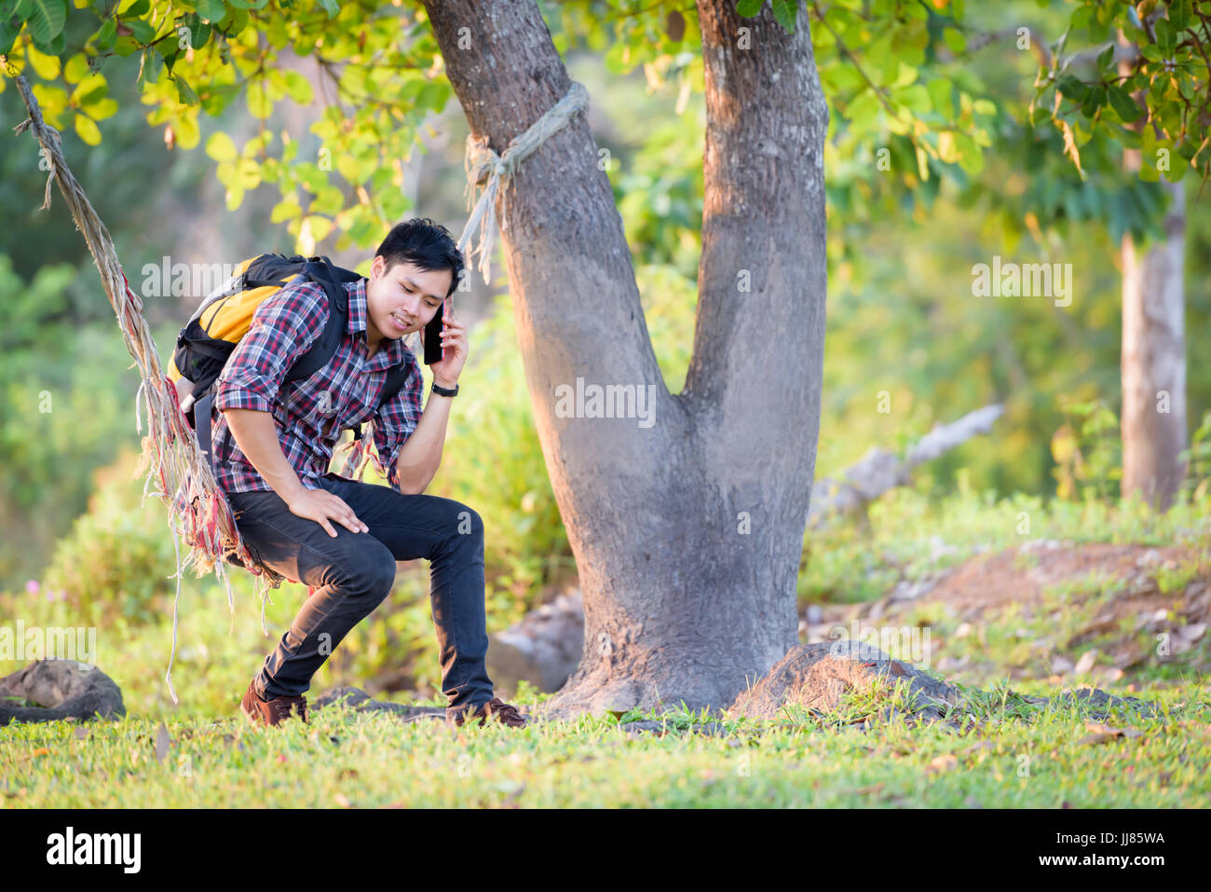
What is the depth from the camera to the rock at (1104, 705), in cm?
743.0
